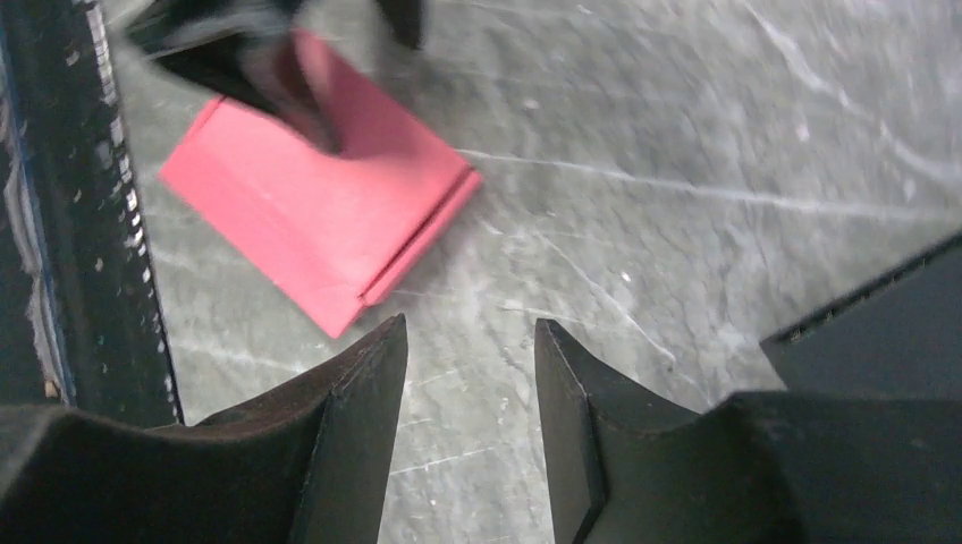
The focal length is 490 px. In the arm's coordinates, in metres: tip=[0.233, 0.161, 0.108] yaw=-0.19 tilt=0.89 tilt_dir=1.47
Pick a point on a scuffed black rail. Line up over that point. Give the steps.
Scuffed black rail: at (82, 320)
Where the gripper would land: (502, 308)
Gap right in the image ≈ -0.239 m
Gap up in the image ≈ -0.007 m
Image right, in the arm's axes = (cos(yaw), sin(yaw)) = (cos(-0.19), sin(-0.19)) = (0.982, -0.189)
Image up, in the arm's axes = (-sin(yaw), cos(yaw)) = (0.189, 0.982)
Move = gap right × image right + gap up × image up = -0.239 × (0.982, -0.189) + (-0.007) × (0.189, 0.982) = (-0.236, 0.038) m
New position = tip + move = (0.233, 0.161) + (-0.236, 0.038) = (-0.003, 0.199) m
Distance to move = √((-0.236)² + 0.038²) = 0.239 m
Lined up already (within 0.02 m)? 0.239 ≥ 0.02, so no
